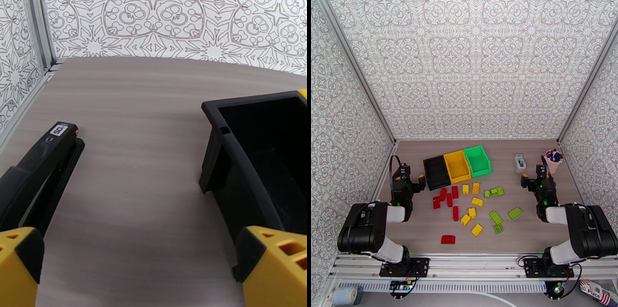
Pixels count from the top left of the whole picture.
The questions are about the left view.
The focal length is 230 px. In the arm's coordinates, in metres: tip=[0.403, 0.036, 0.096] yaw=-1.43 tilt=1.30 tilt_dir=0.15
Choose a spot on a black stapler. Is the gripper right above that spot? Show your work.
Black stapler: pixel (31, 186)
Going straight down, the gripper lands at: (138, 282)
Gap right in the image ≈ -0.083 m
Gap up in the image ≈ 0.059 m
Image right, in the arm's axes = (cos(yaw), sin(yaw)) = (cos(-1.43), sin(-1.43)) = (0.140, -0.990)
Image up, in the arm's axes = (-sin(yaw), cos(yaw)) = (0.990, 0.140)
Move = gap right × image right + gap up × image up = -0.083 × (0.140, -0.990) + 0.059 × (0.990, 0.140) = (0.047, 0.090) m
Target = tip + move = (0.403, 0.036) + (0.047, 0.090) = (0.450, 0.126) m
Distance to move = √(0.047² + 0.090²) = 0.102 m
Lined up (within 0.02 m)? 0.102 ≥ 0.02, so no
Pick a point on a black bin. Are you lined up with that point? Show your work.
Black bin: pixel (276, 178)
Going straight down, the gripper lands at: (138, 282)
Gap right in the image ≈ 0.153 m
Gap up in the image ≈ 0.086 m
Image right, in the arm's axes = (cos(yaw), sin(yaw)) = (cos(-1.43), sin(-1.43)) = (0.140, -0.990)
Image up, in the arm's axes = (-sin(yaw), cos(yaw)) = (0.990, 0.140)
Move = gap right × image right + gap up × image up = 0.153 × (0.140, -0.990) + 0.086 × (0.990, 0.140) = (0.107, -0.139) m
Target = tip + move = (0.403, 0.036) + (0.107, -0.139) = (0.510, -0.103) m
Distance to move = √(0.107² + (-0.139)²) = 0.175 m
Lined up (within 0.02 m)? 0.175 ≥ 0.02, so no
